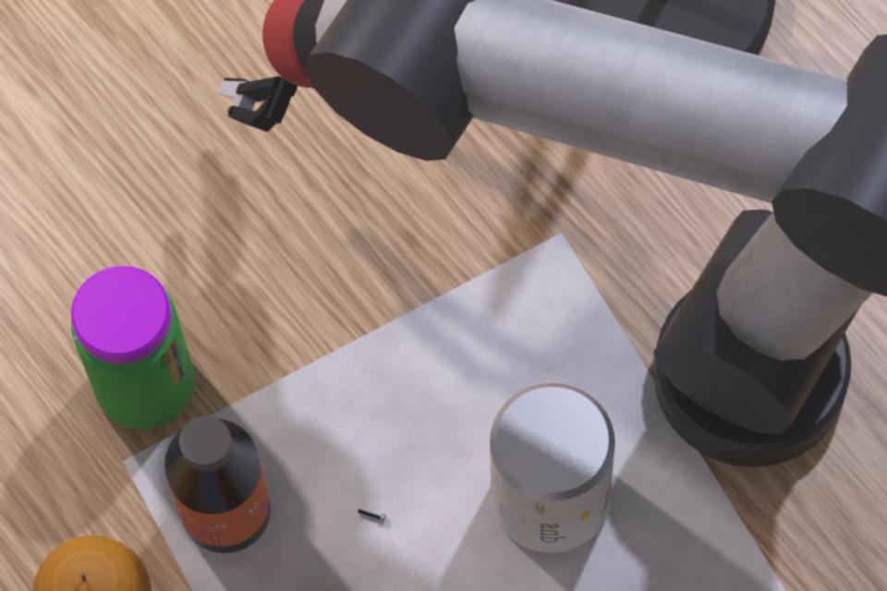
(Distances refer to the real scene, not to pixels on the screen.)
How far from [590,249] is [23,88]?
1.293 ft

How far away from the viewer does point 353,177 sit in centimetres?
187.7

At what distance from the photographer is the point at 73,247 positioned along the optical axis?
186.2cm

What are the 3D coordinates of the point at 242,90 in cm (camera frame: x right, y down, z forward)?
(-12.2, -12.4, 173.6)

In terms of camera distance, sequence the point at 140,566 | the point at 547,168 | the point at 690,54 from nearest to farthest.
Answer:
1. the point at 690,54
2. the point at 140,566
3. the point at 547,168

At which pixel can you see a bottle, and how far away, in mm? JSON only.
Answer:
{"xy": [218, 485], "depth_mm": 1686}

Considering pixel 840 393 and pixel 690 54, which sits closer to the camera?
pixel 690 54

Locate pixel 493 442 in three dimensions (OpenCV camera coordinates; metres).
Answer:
(0.030, 0.087, 1.688)

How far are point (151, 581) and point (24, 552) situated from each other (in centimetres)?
8.3

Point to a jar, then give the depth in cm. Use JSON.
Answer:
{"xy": [132, 347], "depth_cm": 169.7}

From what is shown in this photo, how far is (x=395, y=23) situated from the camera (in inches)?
59.23

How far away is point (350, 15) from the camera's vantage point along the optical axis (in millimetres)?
1520

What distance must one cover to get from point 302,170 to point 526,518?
305 mm

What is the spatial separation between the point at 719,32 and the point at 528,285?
215 millimetres

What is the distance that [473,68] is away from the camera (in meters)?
1.506

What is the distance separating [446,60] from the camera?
150.5 cm

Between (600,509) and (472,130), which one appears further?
(472,130)

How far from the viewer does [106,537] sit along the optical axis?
1735mm

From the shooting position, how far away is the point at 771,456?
5.814 feet
